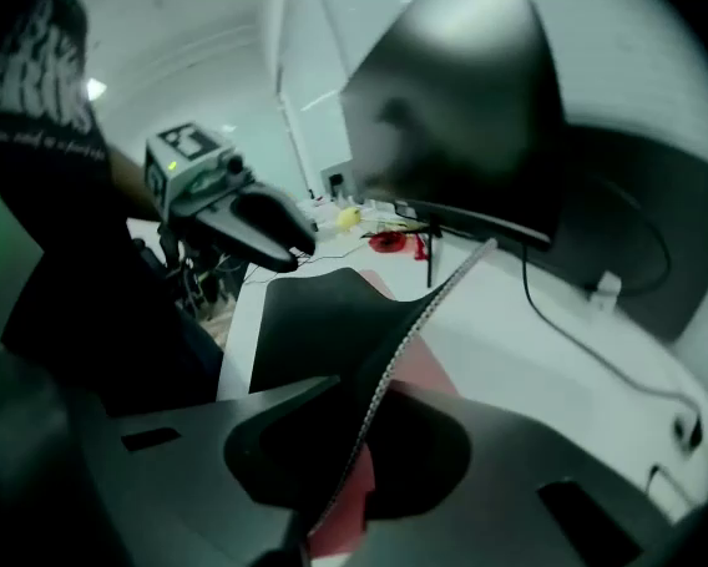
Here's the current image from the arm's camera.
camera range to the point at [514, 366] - 17 centimetres.
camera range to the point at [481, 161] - 19 centimetres.
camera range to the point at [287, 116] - 203 centimetres.
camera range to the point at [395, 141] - 33 centimetres.
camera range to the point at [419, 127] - 26 centimetres.
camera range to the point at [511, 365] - 17 centimetres.
